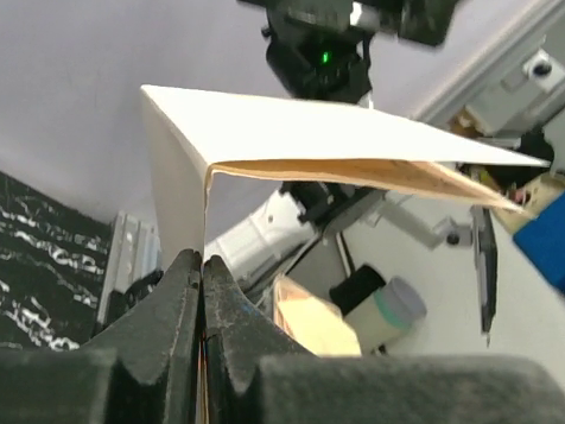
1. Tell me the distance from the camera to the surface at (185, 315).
It's roughly 3.7 inches from the lens.
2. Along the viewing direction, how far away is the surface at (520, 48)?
About 32.0 inches.
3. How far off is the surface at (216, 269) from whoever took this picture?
It's about 4.9 inches away.
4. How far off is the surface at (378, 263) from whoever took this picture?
It's about 132.5 inches away.
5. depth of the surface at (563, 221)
The camera is 102.6 inches from the surface at (563, 221).
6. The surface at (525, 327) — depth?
Looks like 98.9 inches.
